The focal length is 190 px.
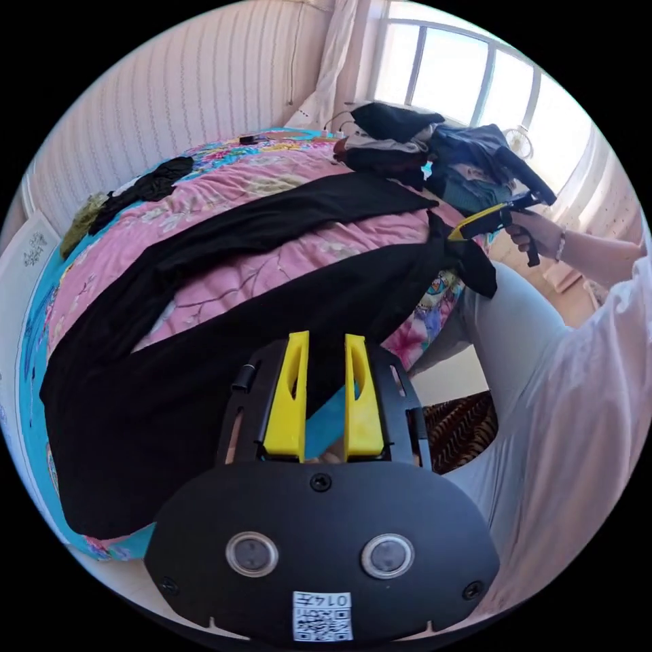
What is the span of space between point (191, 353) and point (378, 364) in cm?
18.6

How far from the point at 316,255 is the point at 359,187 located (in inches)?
11.27

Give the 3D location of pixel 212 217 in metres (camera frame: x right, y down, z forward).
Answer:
(-0.220, -0.222, 0.290)

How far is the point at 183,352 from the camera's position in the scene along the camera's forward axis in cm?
17.0

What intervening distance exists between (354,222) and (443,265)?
7.08 inches

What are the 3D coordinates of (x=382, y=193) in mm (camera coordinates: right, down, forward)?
(134, -339, 382)

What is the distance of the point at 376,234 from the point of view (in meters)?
0.307

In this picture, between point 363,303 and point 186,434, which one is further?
point 363,303

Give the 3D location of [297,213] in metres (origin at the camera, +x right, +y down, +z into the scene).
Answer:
(-0.055, -0.218, 0.309)

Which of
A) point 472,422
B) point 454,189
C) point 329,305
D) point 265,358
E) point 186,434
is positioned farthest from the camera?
point 454,189

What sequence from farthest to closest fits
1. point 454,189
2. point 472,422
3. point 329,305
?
point 454,189 → point 472,422 → point 329,305

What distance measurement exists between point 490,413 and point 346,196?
0.508 m

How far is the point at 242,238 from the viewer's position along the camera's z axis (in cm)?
27.3

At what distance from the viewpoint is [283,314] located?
0.683 ft

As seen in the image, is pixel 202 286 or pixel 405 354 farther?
pixel 405 354

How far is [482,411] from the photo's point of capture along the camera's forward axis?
0.264 metres

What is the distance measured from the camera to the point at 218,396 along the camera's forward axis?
0.534 feet

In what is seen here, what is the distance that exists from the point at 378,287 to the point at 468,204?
1.628 ft

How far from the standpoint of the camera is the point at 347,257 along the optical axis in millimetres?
256

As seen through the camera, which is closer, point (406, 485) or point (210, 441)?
point (406, 485)

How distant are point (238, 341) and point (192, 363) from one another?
56 millimetres

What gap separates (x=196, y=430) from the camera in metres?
0.146

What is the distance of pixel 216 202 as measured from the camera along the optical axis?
1.136ft
